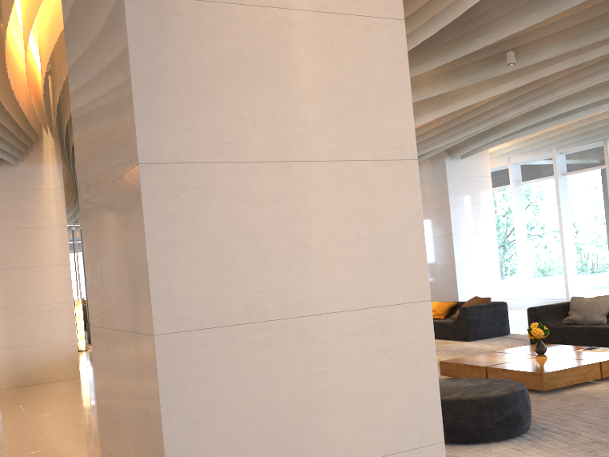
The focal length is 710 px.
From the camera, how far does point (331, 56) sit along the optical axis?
9.85 ft

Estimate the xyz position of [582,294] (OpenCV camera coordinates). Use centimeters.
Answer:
(613, 147, 1562)

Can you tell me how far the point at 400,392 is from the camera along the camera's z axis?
3007 millimetres

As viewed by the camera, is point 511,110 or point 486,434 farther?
point 511,110

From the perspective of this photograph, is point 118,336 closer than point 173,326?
No

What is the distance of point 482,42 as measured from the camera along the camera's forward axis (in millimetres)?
7239

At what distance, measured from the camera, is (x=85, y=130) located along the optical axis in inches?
134

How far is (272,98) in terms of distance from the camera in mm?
2858

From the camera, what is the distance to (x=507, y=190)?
57.4 feet

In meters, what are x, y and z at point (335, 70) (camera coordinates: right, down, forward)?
(0.13, -0.66, 3.01)

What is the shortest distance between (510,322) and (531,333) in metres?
6.42

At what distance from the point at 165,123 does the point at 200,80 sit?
23 cm

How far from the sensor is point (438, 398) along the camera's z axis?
10.2 feet

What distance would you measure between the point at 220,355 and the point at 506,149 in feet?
50.2

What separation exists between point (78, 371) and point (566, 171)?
436 inches

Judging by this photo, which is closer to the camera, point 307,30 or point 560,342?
point 307,30

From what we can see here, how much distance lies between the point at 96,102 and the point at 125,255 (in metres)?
0.76

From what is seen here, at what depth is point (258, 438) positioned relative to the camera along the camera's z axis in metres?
2.69

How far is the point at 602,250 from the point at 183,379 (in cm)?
1423

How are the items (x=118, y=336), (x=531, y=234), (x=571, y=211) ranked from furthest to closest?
(x=531, y=234) > (x=571, y=211) > (x=118, y=336)

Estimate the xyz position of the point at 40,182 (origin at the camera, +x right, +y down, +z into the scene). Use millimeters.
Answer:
(-4300, -751, 11571)

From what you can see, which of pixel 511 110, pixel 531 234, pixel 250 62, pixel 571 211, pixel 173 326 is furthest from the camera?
pixel 531 234

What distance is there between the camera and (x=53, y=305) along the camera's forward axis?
37.6 feet
